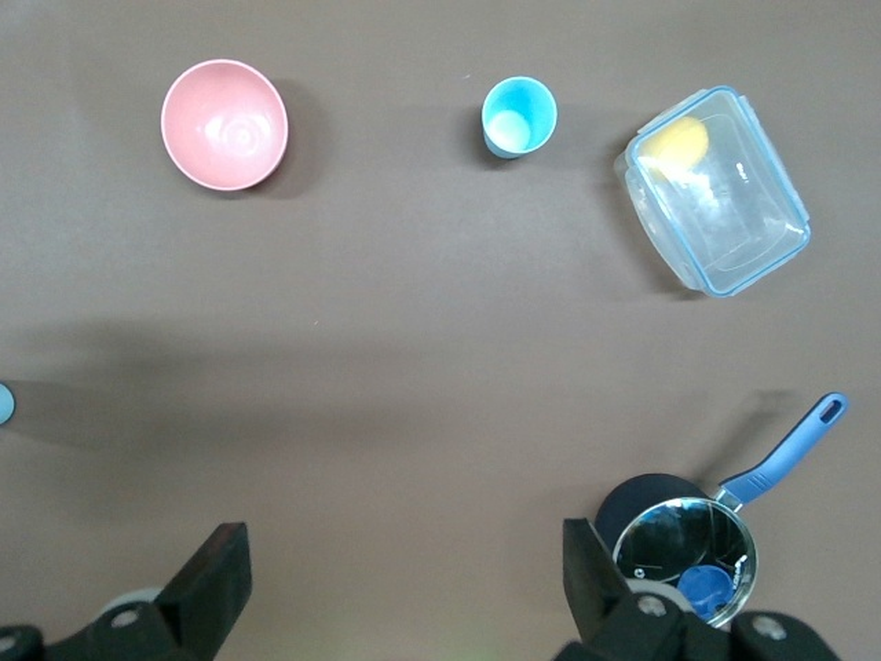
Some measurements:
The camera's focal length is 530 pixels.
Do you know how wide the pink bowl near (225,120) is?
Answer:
130mm
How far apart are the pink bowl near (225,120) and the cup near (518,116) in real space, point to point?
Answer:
332mm
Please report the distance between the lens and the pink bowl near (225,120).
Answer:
597mm
